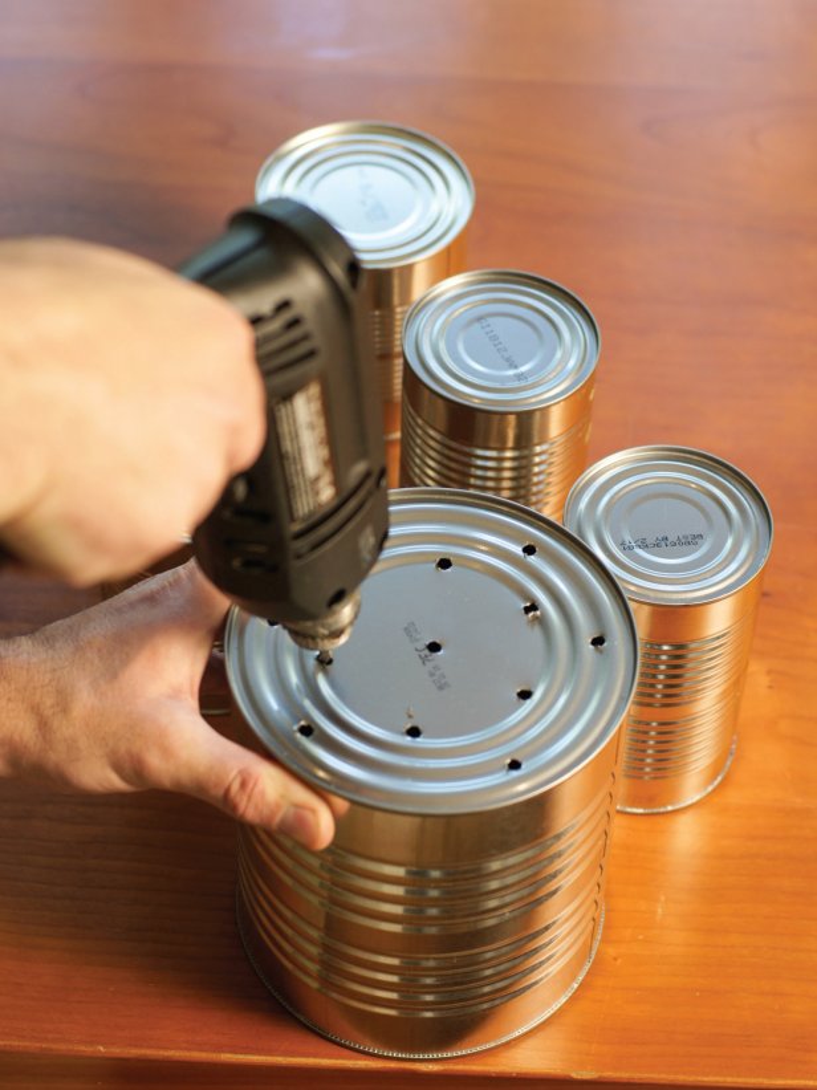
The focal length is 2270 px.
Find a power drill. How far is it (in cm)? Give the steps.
Location: (311, 426)
Opposite edges: (287, 199), (318, 653)
Span in the image = sqrt((318 - 287)**2 + (653 - 199)**2) = 455 px
Physical span ~ 15.7 cm
Depth = focal length * physical span / span in the image = 2270 * 15.7 / 455 = 78.3 cm
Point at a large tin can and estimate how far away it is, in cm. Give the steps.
Location: (444, 784)
Opposite edges: (389, 1050), (500, 501)
Span in the image = sqrt((500 - 389)**2 + (1050 - 501)**2) = 560 px
Physical span ~ 22.4 cm
Depth = focal length * physical span / span in the image = 2270 * 22.4 / 560 = 90.8 cm
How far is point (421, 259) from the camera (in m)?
1.17
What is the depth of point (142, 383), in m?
0.71
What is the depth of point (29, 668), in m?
0.95
